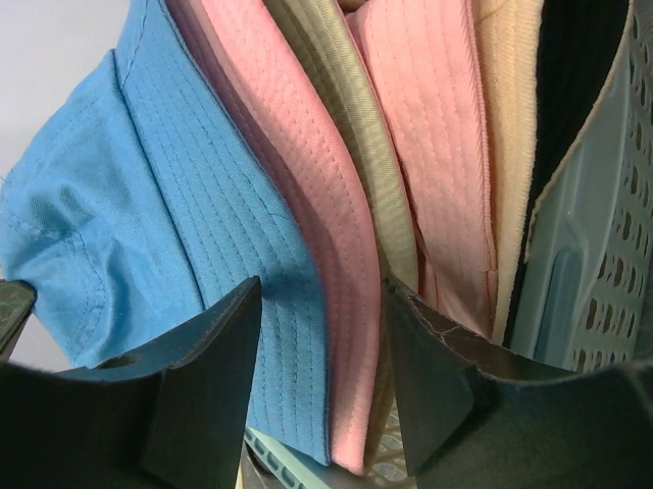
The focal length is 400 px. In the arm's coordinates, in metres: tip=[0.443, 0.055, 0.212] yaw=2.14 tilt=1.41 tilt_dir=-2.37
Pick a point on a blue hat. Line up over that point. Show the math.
Blue hat: at (141, 209)
Spot straight below the gripper: (321, 290)
Offset right in the image ≈ -0.041 m
Offset up in the image ≈ 0.032 m
Image right, in the arm's axes = (cos(yaw), sin(yaw)) = (cos(2.14), sin(2.14)) = (-0.539, 0.842)
Image up, in the arm's axes = (-sin(yaw), cos(yaw)) = (-0.842, -0.539)
Move = offset right × image right + offset up × image up = -0.041 × (-0.539, 0.842) + 0.032 × (-0.842, -0.539) = (-0.005, -0.052) m
Target = tip + move = (0.443, 0.055) + (-0.005, -0.052) = (0.438, 0.003) m
Distance to move = √((-0.005)² + (-0.052)²) = 0.052 m
Already lined up (within 0.02 m)? 0.052 ≥ 0.02, so no
